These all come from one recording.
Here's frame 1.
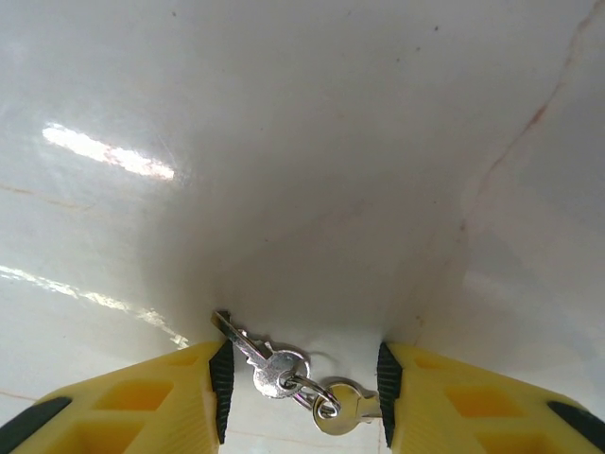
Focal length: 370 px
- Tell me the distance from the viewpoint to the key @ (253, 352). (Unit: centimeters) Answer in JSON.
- {"estimate_cm": 9.4}
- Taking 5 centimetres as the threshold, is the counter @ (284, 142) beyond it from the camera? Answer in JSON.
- {"estimate": true}
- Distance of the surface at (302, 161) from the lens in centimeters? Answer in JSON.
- {"estimate_cm": 6.9}
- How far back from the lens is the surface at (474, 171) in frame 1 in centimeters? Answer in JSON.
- {"estimate_cm": 7.0}
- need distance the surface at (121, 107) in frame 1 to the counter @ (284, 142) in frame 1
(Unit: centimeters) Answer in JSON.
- {"estimate_cm": 2.9}
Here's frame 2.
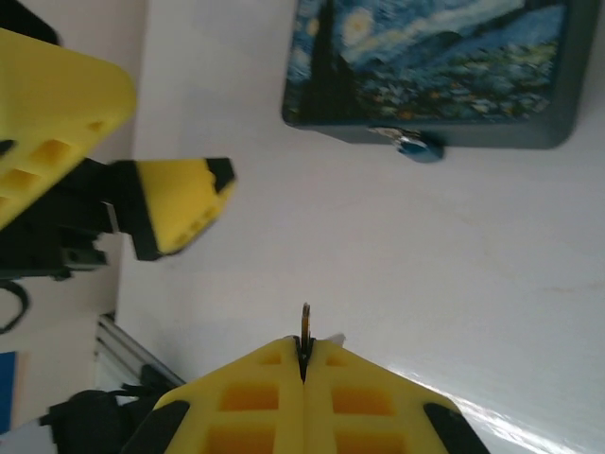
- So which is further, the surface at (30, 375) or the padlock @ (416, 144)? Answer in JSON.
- {"estimate": "surface at (30, 375)"}
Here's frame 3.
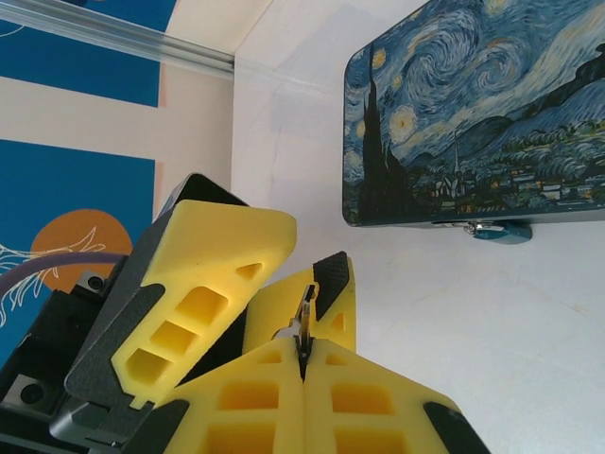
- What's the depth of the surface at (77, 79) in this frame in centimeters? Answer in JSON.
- {"estimate_cm": 67.2}
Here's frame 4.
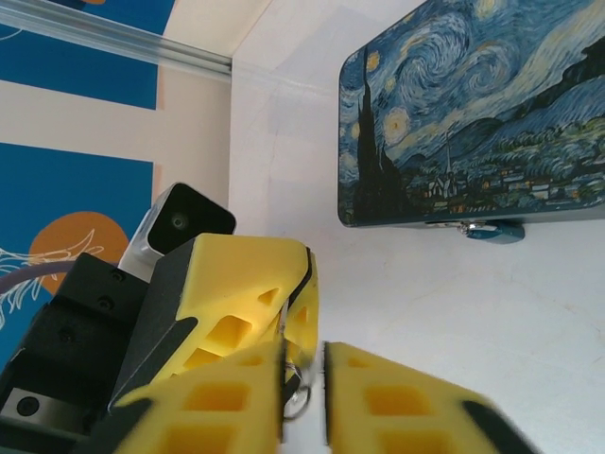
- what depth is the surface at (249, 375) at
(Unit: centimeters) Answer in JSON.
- {"estimate_cm": 7.2}
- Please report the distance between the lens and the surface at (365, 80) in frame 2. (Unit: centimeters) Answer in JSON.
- {"estimate_cm": 22.4}
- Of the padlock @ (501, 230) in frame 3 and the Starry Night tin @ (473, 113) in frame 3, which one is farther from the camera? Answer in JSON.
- {"estimate": "padlock"}
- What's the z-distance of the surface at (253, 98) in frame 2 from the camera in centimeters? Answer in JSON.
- {"estimate_cm": 41.7}
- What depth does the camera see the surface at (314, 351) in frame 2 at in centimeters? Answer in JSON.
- {"estimate_cm": 8.3}
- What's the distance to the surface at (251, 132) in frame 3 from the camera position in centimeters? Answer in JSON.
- {"estimate_cm": 63.8}
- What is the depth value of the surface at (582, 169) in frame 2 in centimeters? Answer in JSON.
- {"estimate_cm": 20.9}
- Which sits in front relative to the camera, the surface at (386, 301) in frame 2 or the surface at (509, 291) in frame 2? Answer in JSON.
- {"estimate": "surface at (509, 291) in frame 2"}
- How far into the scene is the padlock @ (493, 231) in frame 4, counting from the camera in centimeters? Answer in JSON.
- {"estimate_cm": 22.1}
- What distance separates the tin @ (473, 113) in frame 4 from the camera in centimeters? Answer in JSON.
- {"estimate_cm": 18.4}
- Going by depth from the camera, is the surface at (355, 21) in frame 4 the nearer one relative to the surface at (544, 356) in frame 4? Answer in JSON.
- {"estimate": false}
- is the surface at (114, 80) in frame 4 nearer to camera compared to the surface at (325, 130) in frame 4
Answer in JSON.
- {"estimate": false}
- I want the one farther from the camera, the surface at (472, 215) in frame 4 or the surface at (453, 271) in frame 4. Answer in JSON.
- {"estimate": "surface at (453, 271) in frame 4"}
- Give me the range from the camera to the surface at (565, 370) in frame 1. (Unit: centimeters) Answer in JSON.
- {"estimate_cm": 9.5}
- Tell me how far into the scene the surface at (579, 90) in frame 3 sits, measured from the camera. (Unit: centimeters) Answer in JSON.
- {"estimate_cm": 14.5}
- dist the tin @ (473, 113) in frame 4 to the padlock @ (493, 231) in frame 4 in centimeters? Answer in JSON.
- {"estimate_cm": 7.6}
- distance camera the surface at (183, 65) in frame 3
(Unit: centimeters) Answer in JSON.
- {"estimate_cm": 77.1}
